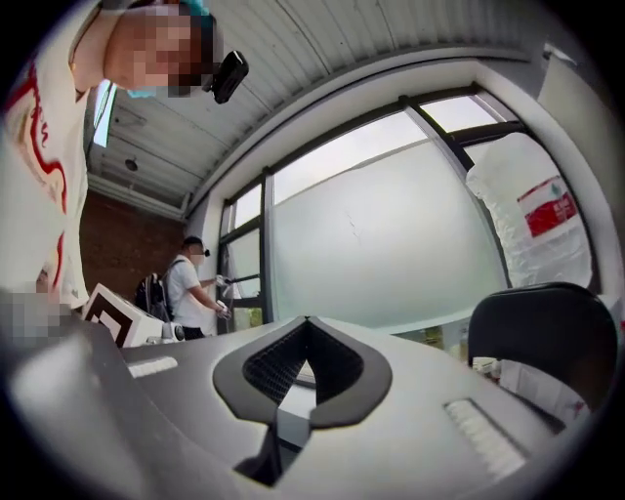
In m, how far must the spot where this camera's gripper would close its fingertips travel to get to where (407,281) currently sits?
0.843

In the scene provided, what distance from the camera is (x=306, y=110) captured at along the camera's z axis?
3.452 ft

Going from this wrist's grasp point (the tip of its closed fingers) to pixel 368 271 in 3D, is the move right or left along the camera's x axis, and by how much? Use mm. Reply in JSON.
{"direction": "right", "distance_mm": 356}

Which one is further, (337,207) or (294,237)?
(294,237)

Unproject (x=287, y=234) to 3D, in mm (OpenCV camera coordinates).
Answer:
(-208, -98, 1277)

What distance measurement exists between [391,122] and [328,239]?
118.1 centimetres

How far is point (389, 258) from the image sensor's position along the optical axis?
2.672ft

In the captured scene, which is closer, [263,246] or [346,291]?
[346,291]

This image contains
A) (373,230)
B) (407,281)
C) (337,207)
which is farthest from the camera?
(337,207)

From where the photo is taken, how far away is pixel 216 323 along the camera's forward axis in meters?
1.441

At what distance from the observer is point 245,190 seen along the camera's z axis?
181.0 centimetres

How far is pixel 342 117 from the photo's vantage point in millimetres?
1106

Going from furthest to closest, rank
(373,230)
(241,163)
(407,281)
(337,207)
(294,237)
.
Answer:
(241,163), (294,237), (337,207), (373,230), (407,281)

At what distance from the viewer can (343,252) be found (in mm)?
977

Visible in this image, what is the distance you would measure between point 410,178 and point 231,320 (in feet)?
7.185

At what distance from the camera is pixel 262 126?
1186mm

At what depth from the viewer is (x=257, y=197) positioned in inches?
66.48

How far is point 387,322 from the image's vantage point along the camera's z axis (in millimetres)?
743

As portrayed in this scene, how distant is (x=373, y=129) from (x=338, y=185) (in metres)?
0.648

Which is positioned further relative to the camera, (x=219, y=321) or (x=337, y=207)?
(x=219, y=321)

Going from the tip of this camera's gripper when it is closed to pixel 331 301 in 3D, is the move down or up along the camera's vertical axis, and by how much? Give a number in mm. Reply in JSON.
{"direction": "down", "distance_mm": 316}

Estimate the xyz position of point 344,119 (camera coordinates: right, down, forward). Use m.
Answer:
(0.308, -1.189, 1.125)

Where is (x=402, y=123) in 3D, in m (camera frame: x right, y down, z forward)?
(0.770, -1.034, 0.915)

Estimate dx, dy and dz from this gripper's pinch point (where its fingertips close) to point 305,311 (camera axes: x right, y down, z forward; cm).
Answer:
(-3.9, 42.5, 92.9)

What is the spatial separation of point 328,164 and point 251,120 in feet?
3.316

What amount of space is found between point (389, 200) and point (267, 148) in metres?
1.293

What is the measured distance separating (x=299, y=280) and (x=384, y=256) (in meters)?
0.634
